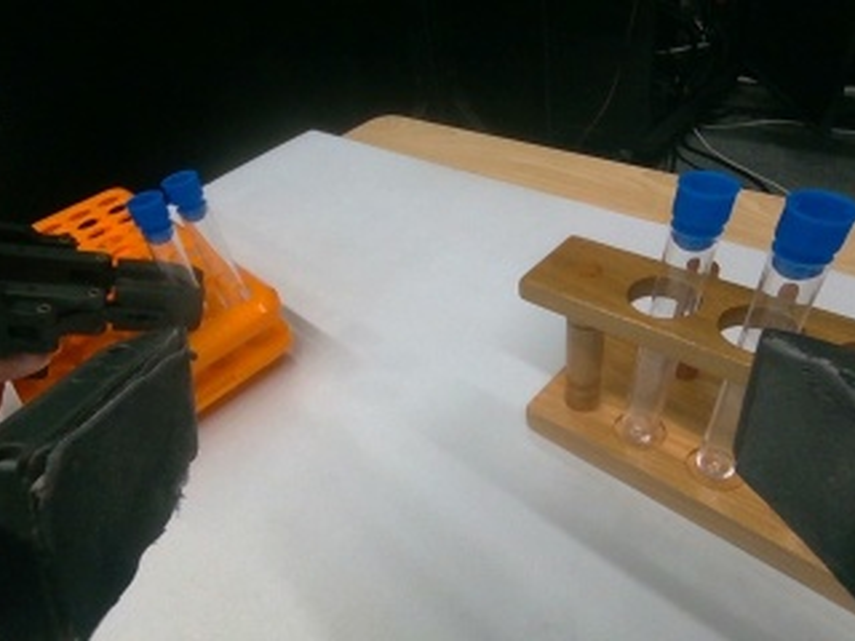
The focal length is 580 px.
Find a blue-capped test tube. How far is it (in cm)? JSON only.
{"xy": [821, 212], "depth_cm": 14.7}
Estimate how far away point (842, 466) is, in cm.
7.0
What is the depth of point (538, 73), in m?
1.451
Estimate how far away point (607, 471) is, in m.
0.239
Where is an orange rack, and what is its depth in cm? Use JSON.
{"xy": [241, 337], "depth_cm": 29.1}
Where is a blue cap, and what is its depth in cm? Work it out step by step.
Pixel: (706, 188)
Opposite edges: (692, 250), (712, 172)
Size in the image = √((712 − 692)² + (250 − 172)²) = 81 px
True size ≈ 2.2 cm
Depth = focal length × true size ÷ size in the image = 580 × 2.2 ÷ 81 = 15.8 cm
